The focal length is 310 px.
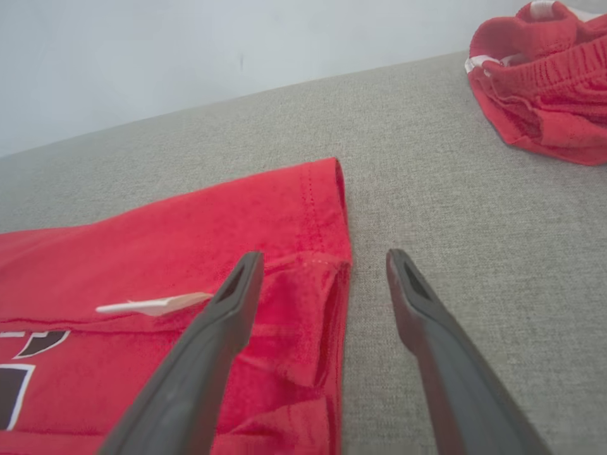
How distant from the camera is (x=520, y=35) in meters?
0.180

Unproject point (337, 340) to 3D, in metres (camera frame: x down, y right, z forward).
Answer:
(0.046, 0.014, 0.122)

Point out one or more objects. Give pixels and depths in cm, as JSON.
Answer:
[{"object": "garment", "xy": [183, 252], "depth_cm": 15.7}]

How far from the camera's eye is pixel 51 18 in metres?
0.497

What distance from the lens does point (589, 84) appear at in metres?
0.137

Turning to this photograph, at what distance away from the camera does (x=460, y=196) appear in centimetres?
15.9

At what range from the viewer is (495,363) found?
10.3 centimetres

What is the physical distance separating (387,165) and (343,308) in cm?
10.2

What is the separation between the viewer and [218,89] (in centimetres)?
53.5

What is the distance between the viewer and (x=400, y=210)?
0.536 ft

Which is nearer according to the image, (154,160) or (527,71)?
(527,71)

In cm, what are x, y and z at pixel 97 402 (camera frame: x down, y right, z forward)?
(7.3, -8.6, 13.0)

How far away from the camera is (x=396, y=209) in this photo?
165 millimetres

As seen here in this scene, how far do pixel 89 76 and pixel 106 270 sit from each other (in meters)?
0.531

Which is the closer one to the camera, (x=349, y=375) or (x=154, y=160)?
(x=349, y=375)

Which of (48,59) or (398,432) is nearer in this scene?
(398,432)

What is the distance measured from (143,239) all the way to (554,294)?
19.3 centimetres

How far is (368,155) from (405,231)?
7.2 centimetres
